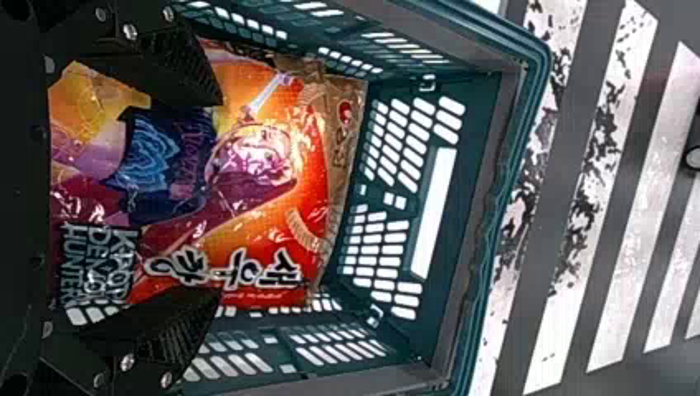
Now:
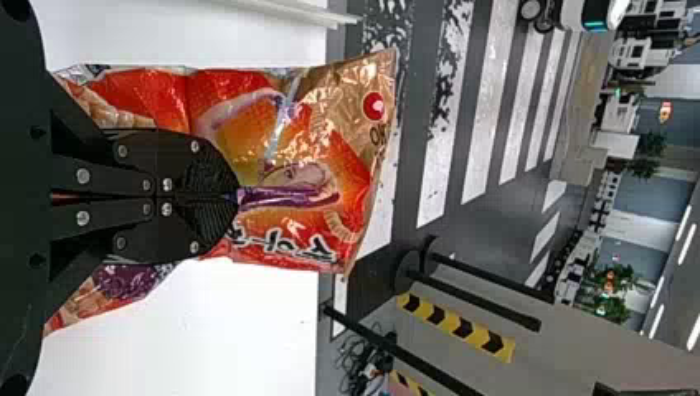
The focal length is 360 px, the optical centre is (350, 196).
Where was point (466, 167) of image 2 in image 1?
[597, 328]
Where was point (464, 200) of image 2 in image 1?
[591, 367]
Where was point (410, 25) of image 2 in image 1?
[540, 180]
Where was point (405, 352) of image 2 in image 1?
out of view
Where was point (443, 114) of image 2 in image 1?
[571, 269]
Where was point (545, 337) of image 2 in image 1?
out of view
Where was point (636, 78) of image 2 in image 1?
out of view
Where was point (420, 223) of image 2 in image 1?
[527, 389]
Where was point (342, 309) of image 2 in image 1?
out of view
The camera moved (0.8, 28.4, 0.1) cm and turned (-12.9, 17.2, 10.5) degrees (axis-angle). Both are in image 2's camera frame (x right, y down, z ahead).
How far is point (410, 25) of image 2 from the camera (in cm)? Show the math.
In image 1: (540, 180)
Lens distortion: small
Corrected for the turn = (540, 180) rotated by (12.9, -17.2, -10.5) degrees = (410, 79)
Disparity in y = 79 - 25 = 54 px
Pixels from centre = 79 - 196 = -117 px
Depth = (focal length · move down - pixels from centre · move ahead) / disparity = (360 · 28.4 - (-117) · 0.1) / 54 = (10224 - (-11.7)) / 54 = 10235.7 / 54 = 189.6 cm
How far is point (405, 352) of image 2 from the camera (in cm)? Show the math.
In image 1: out of view, so can't triangulate
Estimated depth ≈ 160.3 cm
